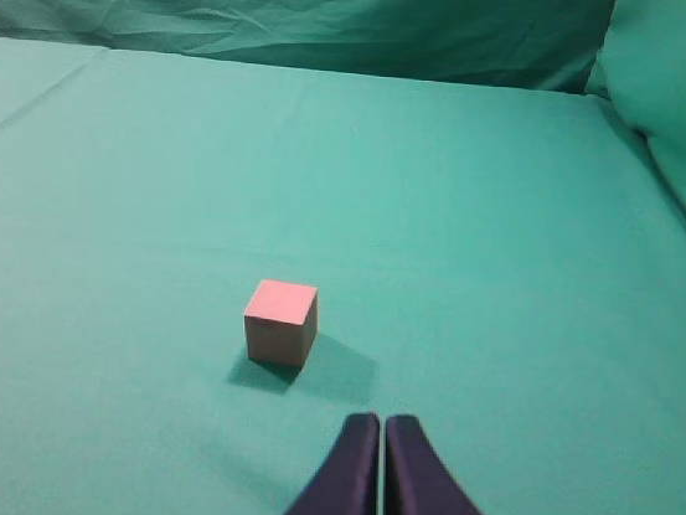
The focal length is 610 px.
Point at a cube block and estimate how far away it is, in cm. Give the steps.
Pixel: (282, 313)
Endpoints: (275, 363), (286, 283)
Apparent size = √((286 − 275)² + (363 − 283)²) = 81 px
Real size ≈ 4.2 cm
Distance from the camera = focal length × real size ÷ apparent size = 610 × 4.2 ÷ 81 = 31.6 cm
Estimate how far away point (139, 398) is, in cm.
29.6
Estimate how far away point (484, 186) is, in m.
0.480
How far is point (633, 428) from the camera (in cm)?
29.5
